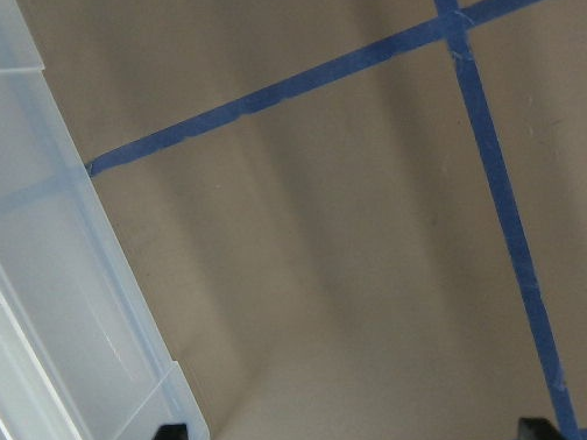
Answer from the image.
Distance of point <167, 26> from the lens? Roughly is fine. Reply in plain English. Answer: It's roughly 29 cm from the lens.
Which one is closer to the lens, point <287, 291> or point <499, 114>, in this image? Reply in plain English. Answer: Point <499, 114> is in front.
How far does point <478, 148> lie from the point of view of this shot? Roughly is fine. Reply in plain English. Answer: 26 cm.
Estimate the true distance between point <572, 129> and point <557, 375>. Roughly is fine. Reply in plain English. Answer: I'd say 13 cm.
